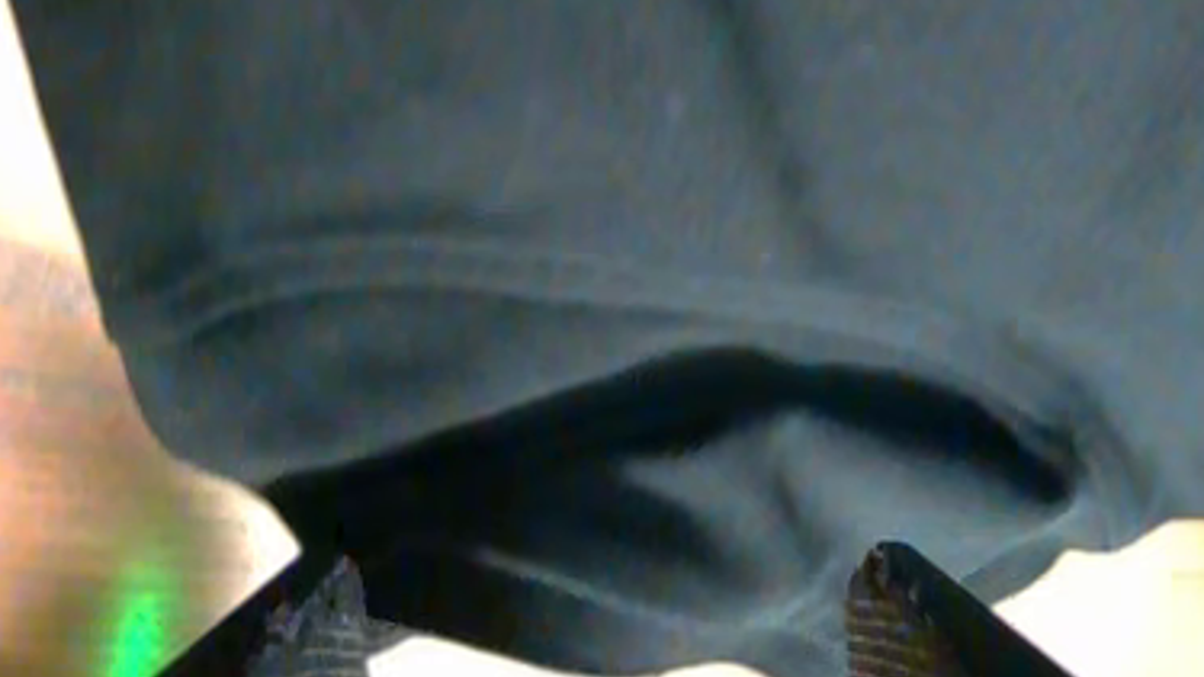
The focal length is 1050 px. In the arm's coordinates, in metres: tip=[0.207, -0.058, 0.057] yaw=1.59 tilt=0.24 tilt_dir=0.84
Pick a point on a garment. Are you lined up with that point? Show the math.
Garment: pixel (858, 36)
Spot straight below the gripper: (521, 207)
Error right in the picture ≈ 0.047 m
Error up in the picture ≈ 0.021 m
Picture right, in the arm's axes = (cos(yaw), sin(yaw)) = (cos(1.59), sin(1.59)) = (-0.019, 1.000)
Picture up, in the arm's axes = (-sin(yaw), cos(yaw)) = (-1.000, -0.019)
Move = error right × picture right + error up × picture up = 0.047 × (-0.019, 1.000) + 0.021 × (-1.000, -0.019) = (-0.022, 0.047) m
Goal = tip + move = (0.207, -0.058) + (-0.022, 0.047) = (0.185, -0.011) m
Length of the move = √((-0.022)² + 0.047²) = 0.052 m
Lined up (within 0.02 m)? 0.052 ≥ 0.02, so no
